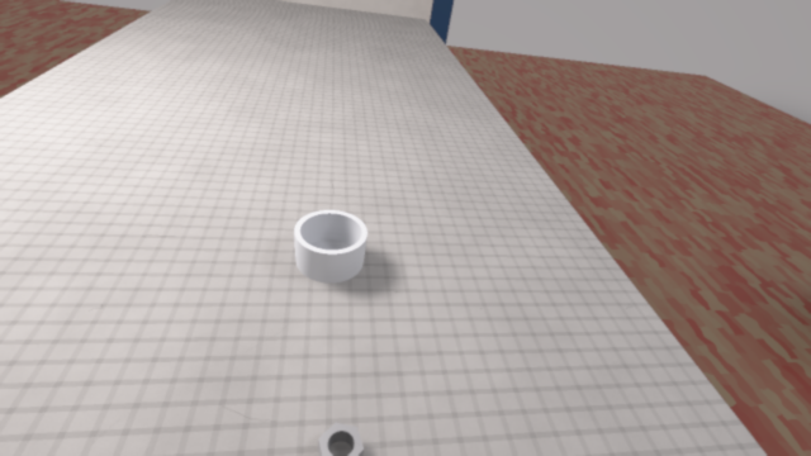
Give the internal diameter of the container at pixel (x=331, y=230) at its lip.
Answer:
roughly 4.4 cm
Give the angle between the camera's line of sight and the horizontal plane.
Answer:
roughly 36 deg
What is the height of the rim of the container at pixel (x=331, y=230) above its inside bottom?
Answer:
roughly 2.5 cm
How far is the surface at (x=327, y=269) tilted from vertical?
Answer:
roughly 2 deg
